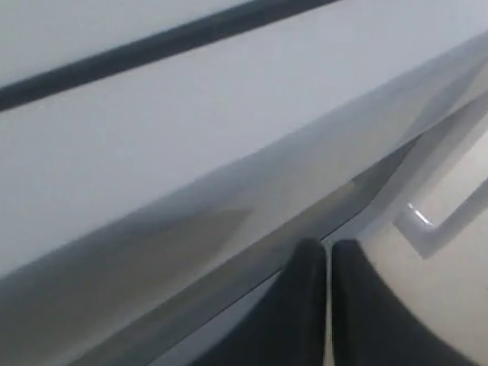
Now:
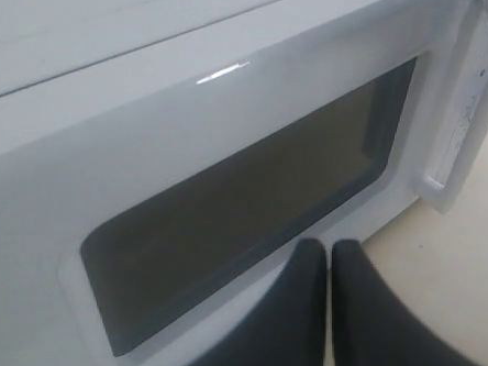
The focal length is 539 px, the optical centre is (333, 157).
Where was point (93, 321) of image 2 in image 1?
out of view
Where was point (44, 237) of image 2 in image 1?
out of view
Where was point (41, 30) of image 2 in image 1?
out of view
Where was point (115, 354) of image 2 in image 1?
out of view
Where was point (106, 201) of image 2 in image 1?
out of view
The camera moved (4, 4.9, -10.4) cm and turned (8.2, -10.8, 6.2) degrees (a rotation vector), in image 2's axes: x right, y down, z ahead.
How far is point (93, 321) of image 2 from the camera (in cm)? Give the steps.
In image 1: out of view, so can't triangulate
Depth by eye: about 24.0 cm
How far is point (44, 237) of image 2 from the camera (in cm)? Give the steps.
In image 1: out of view, so can't triangulate
Depth by eye: about 19.3 cm
